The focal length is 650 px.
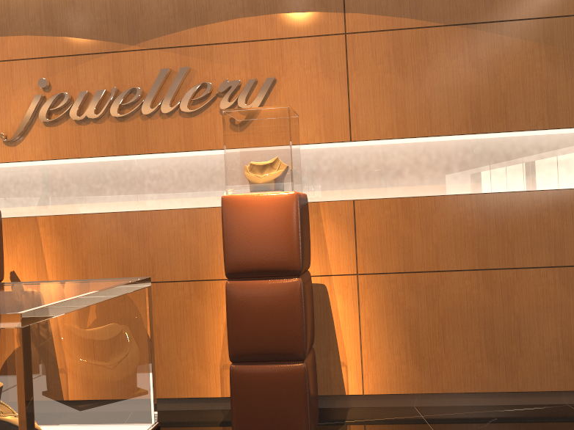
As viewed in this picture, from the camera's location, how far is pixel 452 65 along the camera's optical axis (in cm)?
437

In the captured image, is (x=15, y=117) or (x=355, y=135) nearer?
(x=355, y=135)

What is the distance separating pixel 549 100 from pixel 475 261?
1185mm

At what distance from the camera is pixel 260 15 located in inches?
180

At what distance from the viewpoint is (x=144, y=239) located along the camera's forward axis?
4.70m

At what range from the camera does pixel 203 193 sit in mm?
4636

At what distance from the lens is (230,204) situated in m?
3.77

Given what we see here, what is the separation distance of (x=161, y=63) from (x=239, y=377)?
90.4 inches

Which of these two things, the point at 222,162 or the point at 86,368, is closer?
the point at 86,368

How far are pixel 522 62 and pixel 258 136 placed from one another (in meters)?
1.91

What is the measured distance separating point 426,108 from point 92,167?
7.93 ft

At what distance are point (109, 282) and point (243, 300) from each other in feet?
7.25

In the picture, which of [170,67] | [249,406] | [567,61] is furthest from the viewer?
[170,67]

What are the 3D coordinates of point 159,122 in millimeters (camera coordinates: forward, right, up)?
(4676, -907, 662)

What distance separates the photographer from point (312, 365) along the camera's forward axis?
391 cm

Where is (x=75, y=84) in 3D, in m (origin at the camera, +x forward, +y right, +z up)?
(4.77, -1.53, 0.94)

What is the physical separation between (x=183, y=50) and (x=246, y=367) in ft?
7.47

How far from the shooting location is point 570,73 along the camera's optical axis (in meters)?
4.26

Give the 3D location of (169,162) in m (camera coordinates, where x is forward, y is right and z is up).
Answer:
(4.67, -0.83, 0.37)

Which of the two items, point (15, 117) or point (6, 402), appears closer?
point (6, 402)

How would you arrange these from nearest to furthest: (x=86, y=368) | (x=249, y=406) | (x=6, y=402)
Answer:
(x=6, y=402), (x=86, y=368), (x=249, y=406)

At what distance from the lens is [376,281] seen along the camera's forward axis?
176 inches

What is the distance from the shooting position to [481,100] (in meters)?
4.34
